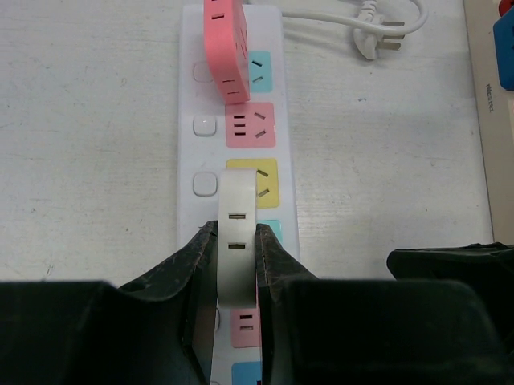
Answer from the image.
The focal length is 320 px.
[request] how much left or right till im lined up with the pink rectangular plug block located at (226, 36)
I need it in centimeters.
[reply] left by 0.9
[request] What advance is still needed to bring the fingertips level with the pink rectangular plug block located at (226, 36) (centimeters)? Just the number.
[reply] 9.0
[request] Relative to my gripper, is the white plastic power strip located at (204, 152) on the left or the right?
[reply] left
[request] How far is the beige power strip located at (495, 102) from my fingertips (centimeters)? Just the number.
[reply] 24.1
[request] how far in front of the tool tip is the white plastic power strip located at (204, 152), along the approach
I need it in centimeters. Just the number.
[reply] 7.5
